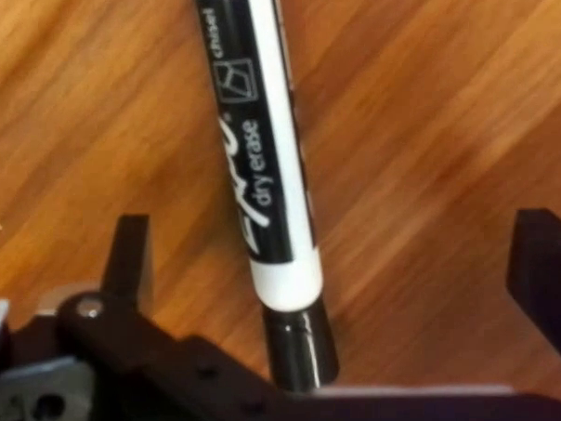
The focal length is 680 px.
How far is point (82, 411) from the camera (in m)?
0.110
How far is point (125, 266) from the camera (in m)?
0.134
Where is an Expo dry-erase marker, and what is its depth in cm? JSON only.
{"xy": [259, 122], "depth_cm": 15.1}
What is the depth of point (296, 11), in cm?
15.6
